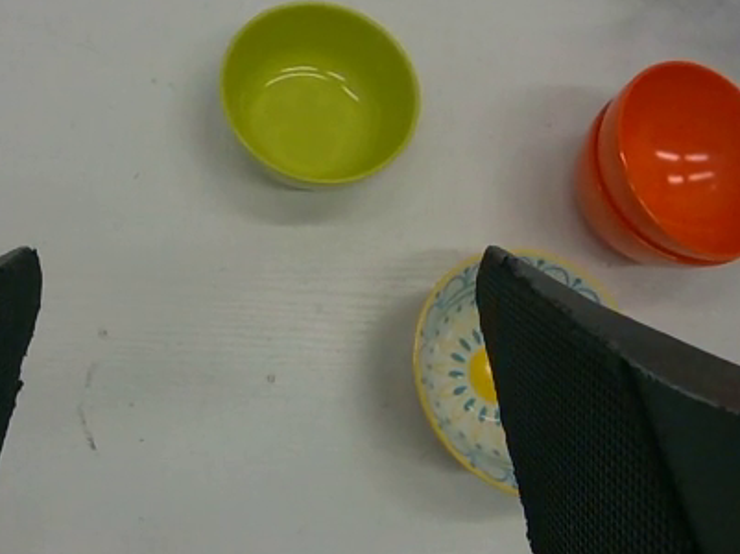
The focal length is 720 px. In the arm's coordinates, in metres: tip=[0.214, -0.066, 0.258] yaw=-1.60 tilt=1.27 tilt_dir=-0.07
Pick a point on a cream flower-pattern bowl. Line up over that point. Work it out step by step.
Cream flower-pattern bowl: at (453, 373)
Spot straight below the gripper: (203, 424)
Gap right in the picture ≈ 0.137 m
Gap up in the picture ≈ 0.028 m
Picture right, in the arm's axes = (cos(yaw), sin(yaw)) = (cos(-1.60), sin(-1.60)) = (-0.029, -1.000)
Picture up, in the arm's axes = (-sin(yaw), cos(yaw)) = (1.000, -0.029)
Move = gap right × picture right + gap up × picture up = 0.137 × (-0.029, -1.000) + 0.028 × (1.000, -0.029) = (0.024, -0.138) m
New position = tip + move = (0.214, -0.066) + (0.024, -0.138) = (0.238, -0.204) m
Distance to move = √(0.024² + (-0.138)²) = 0.140 m
Lined up already (within 0.02 m)? 0.140 ≥ 0.02, so no
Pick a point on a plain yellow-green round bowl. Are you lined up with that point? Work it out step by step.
Plain yellow-green round bowl: at (318, 84)
Spot straight below the gripper: (203, 424)
Gap right in the picture ≈ 0.061 m
Gap up in the picture ≈ 0.198 m
Picture right, in the arm's axes = (cos(yaw), sin(yaw)) = (cos(-1.60), sin(-1.60)) = (-0.029, -1.000)
Picture up, in the arm's axes = (-sin(yaw), cos(yaw)) = (1.000, -0.029)
Move = gap right × picture right + gap up × picture up = 0.061 × (-0.029, -1.000) + 0.198 × (1.000, -0.029) = (0.196, -0.067) m
New position = tip + move = (0.214, -0.066) + (0.196, -0.067) = (0.410, -0.133) m
Distance to move = √(0.196² + (-0.067)²) = 0.207 m
Lined up (within 0.02 m)? 0.207 ≥ 0.02, so no
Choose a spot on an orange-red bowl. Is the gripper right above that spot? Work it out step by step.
Orange-red bowl: at (691, 165)
Spot straight below the gripper: (203, 424)
Gap right in the picture ≈ 0.283 m
Gap up in the picture ≈ 0.145 m
Picture right, in the arm's axes = (cos(yaw), sin(yaw)) = (cos(-1.60), sin(-1.60)) = (-0.029, -1.000)
Picture up, in the arm's axes = (-sin(yaw), cos(yaw)) = (1.000, -0.029)
Move = gap right × picture right + gap up × picture up = 0.283 × (-0.029, -1.000) + 0.145 × (1.000, -0.029) = (0.137, -0.287) m
New position = tip + move = (0.214, -0.066) + (0.137, -0.287) = (0.351, -0.353) m
Distance to move = √(0.137² + (-0.287)²) = 0.318 m
Lined up (within 0.02 m)? 0.318 ≥ 0.02, so no
